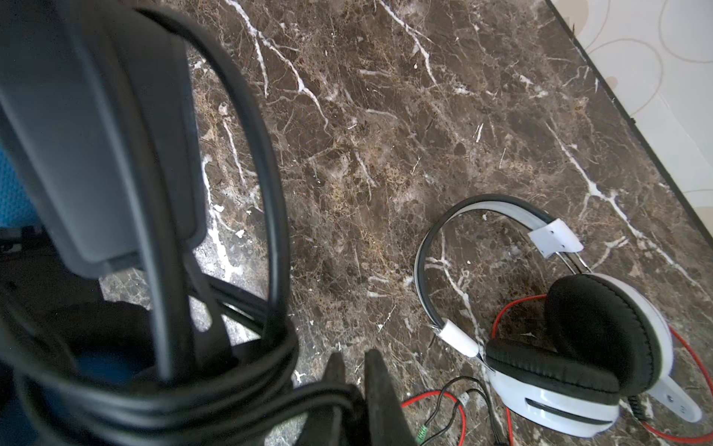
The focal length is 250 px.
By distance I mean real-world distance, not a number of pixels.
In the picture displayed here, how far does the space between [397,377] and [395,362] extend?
0.015 m

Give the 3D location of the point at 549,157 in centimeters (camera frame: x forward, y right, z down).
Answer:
(32.6, 25.0, -8.0)

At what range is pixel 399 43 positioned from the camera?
1.112 ft

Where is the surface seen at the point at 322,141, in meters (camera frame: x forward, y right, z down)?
(0.315, -0.043, -0.096)

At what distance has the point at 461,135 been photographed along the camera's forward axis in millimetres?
325

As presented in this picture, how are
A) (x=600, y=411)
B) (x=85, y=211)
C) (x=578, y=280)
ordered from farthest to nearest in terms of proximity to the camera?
(x=578, y=280) > (x=600, y=411) > (x=85, y=211)

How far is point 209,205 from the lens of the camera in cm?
29.8

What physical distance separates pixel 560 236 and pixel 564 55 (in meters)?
0.263

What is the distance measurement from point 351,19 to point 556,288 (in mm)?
401

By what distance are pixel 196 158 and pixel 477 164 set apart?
1.074 feet

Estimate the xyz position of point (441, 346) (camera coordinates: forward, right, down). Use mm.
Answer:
(288, 97, 131)

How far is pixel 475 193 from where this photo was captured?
315 millimetres

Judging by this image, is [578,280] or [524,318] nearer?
[578,280]

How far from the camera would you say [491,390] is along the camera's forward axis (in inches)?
11.18

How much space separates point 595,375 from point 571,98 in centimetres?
32.1

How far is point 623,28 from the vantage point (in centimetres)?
33.1

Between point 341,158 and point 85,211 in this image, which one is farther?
point 341,158

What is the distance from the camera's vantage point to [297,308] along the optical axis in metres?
0.287

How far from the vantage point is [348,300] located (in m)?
0.291

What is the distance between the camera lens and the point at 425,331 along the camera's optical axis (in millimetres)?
290

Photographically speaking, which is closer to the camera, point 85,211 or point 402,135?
point 85,211

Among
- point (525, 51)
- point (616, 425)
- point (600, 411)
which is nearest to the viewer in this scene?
point (600, 411)

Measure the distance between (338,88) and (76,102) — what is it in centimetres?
31.3
